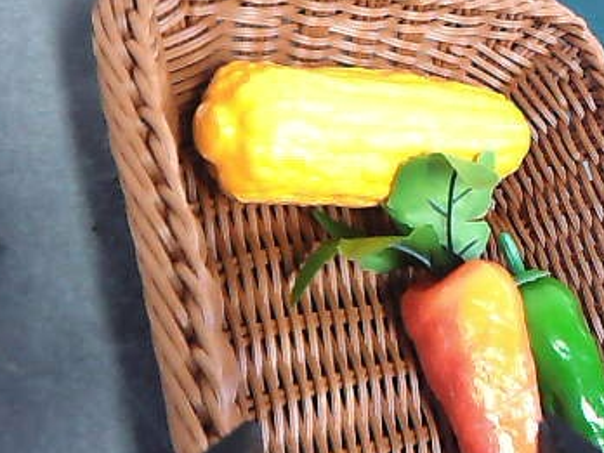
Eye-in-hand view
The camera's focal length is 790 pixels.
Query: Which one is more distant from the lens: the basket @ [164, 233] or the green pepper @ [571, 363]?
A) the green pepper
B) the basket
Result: A) the green pepper
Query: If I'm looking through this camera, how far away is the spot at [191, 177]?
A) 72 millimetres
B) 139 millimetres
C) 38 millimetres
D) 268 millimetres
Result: D) 268 millimetres
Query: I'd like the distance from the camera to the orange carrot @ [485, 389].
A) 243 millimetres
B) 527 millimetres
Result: A) 243 millimetres
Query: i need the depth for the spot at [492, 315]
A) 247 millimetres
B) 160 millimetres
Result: A) 247 millimetres
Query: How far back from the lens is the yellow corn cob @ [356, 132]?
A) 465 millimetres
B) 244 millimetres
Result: B) 244 millimetres
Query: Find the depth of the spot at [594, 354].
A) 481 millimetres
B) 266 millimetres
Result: B) 266 millimetres
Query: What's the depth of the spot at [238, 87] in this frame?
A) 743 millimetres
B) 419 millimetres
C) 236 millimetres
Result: C) 236 millimetres
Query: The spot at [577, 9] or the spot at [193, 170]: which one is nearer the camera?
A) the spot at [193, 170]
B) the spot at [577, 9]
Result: A) the spot at [193, 170]
